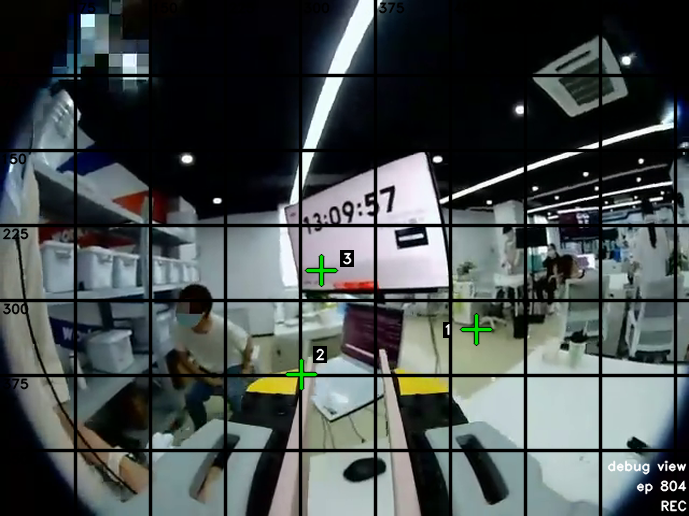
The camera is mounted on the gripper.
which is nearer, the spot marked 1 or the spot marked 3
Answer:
spot marked 3
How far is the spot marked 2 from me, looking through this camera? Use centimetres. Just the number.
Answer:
9.2
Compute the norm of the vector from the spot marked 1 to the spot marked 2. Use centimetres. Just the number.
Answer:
383.3
